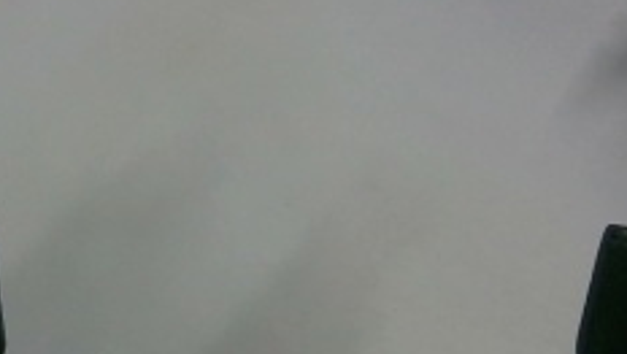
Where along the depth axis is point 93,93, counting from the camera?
Approximately 10.4 in
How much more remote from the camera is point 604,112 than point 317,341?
Approximately 4.0 in
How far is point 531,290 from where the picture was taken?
Approximately 10.2 in
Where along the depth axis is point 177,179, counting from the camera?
Approximately 9.8 in
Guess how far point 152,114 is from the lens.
Approximately 10.4 in
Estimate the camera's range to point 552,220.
Approximately 11.1 in
